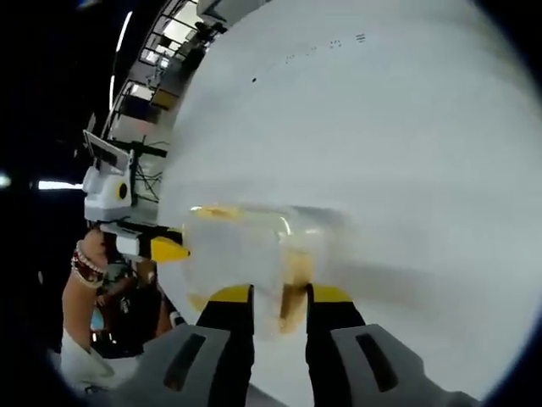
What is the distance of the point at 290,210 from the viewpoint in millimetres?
202

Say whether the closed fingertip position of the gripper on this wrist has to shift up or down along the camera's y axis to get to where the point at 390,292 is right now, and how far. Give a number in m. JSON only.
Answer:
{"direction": "down", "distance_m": 0.021}

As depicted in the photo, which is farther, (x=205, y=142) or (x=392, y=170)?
(x=205, y=142)

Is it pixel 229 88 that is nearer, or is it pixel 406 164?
pixel 406 164

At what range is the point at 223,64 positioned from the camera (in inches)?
15.84

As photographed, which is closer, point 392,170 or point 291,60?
point 392,170

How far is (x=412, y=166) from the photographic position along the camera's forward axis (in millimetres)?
124

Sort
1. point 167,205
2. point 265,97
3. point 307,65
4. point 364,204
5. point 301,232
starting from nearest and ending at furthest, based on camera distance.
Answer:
point 364,204 < point 301,232 < point 307,65 < point 265,97 < point 167,205

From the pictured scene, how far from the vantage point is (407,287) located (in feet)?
0.38

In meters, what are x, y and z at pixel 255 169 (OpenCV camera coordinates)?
(-0.031, -0.052, 0.246)

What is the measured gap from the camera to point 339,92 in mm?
173

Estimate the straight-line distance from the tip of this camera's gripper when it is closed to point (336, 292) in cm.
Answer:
4.3

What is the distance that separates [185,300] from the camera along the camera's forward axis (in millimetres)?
372

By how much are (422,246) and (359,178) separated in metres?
0.09

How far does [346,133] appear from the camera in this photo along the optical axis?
16.7cm

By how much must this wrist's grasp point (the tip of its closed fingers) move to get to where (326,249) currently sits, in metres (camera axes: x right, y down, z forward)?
(0.037, -0.012, 0.043)

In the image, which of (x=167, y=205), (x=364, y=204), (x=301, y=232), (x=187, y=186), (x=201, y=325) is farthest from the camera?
(x=167, y=205)

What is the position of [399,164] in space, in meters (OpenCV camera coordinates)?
(0.110, -0.038, 0.132)

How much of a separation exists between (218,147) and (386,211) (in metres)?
0.30

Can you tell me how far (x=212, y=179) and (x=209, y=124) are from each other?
0.15 metres

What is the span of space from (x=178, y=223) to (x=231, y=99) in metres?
0.33

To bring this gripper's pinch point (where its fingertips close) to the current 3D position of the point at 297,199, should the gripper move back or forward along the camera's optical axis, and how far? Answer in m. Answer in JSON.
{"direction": "forward", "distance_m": 0.070}

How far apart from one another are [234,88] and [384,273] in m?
0.42

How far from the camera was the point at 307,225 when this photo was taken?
184 mm

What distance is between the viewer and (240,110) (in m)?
0.29

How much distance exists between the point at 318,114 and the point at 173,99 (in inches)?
206.38

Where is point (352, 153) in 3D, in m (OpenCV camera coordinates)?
(0.074, -0.053, 0.162)
